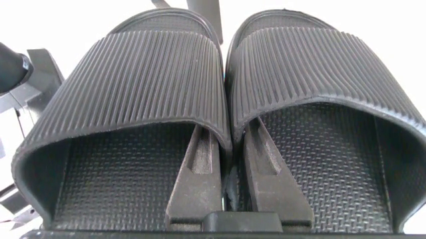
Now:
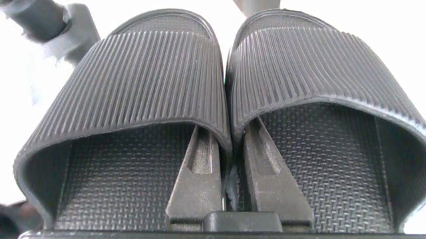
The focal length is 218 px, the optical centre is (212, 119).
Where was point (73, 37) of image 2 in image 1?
[33, 85]
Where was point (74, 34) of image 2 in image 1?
[33, 82]
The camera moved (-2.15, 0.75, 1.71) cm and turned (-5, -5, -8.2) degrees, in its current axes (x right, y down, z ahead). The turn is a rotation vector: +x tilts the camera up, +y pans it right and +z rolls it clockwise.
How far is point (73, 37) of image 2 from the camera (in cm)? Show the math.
Match in image 1: (33, 85)
Lens distortion: small
With the camera's turn undone = (33, 85) rotated by (5, 5, 8.2) degrees = (67, 45)
Disparity in y = 45 − 37 = 8 px, too small to triangulate
Depth ≈ 33.6 cm
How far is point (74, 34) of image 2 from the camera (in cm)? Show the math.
Match in image 1: (33, 82)
Lens distortion: small
With the camera's turn undone = (33, 82) rotated by (5, 5, 8.2) degrees = (67, 42)
Disparity in y = 42 − 34 = 8 px, too small to triangulate
Depth ≈ 33.7 cm
